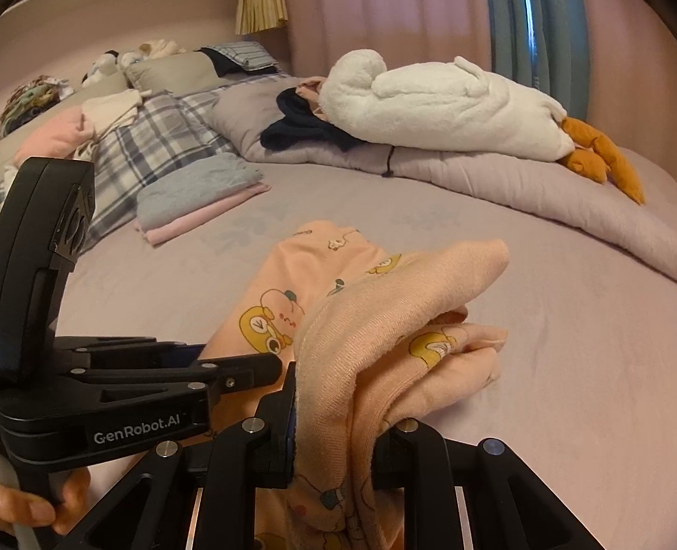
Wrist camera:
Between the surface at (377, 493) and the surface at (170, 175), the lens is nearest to the surface at (377, 493).
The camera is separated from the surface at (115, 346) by 11.6 centimetres.
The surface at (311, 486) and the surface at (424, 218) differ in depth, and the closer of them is the surface at (311, 486).
